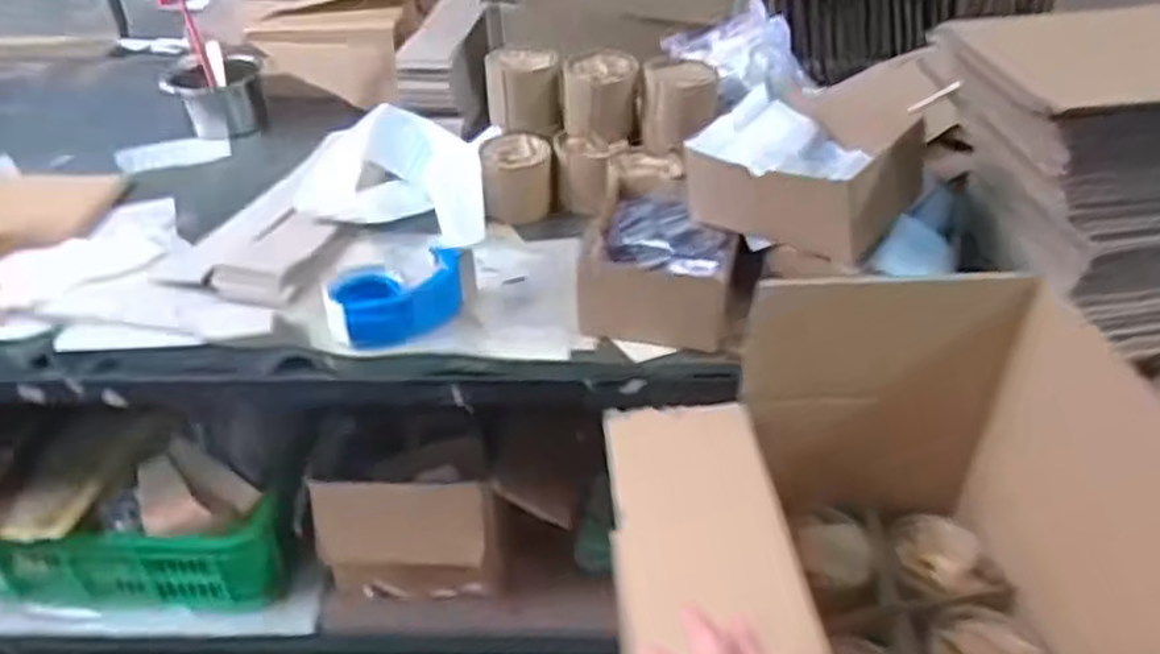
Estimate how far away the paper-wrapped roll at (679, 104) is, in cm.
110.6
